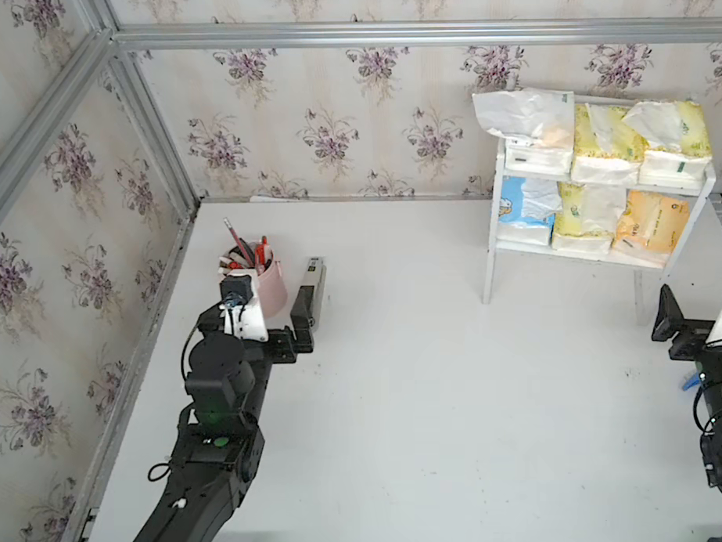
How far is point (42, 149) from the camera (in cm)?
76.4
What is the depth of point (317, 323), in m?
1.027
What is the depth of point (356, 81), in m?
1.057
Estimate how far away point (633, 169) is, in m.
0.756
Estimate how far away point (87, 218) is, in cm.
92.4
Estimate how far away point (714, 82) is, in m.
1.074
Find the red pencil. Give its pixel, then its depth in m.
(242, 242), 0.992 m
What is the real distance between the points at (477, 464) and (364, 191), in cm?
63.2
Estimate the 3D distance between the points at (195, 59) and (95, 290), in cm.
43.1
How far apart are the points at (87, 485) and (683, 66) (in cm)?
123.0
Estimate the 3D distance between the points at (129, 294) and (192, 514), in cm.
61.6
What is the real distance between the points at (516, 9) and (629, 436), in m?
0.725
